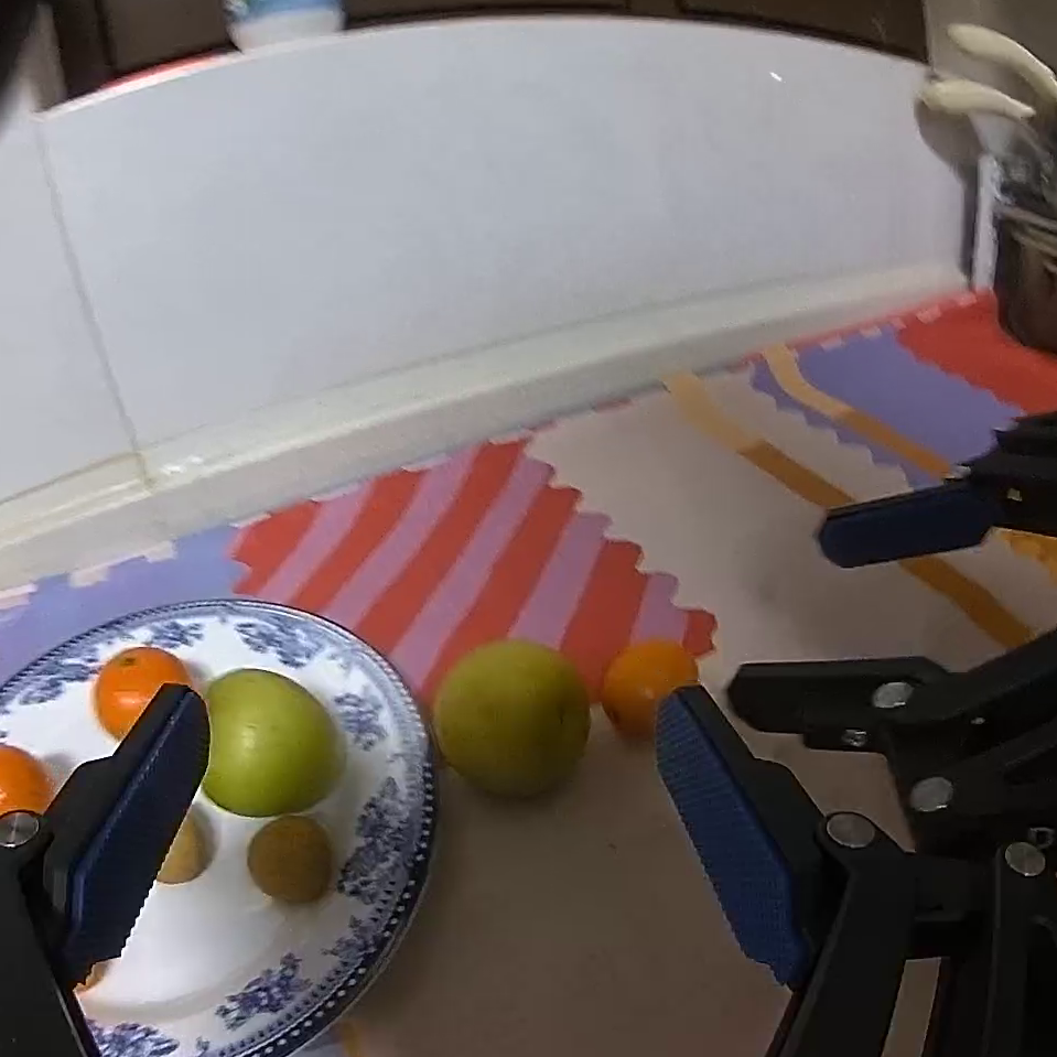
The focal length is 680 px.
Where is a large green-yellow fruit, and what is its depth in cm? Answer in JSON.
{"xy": [515, 707], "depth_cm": 18.7}
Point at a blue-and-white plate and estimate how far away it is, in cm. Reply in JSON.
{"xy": [227, 980], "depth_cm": 15.5}
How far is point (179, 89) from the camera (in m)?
0.25
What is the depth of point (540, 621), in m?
0.27
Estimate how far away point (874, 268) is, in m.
0.45
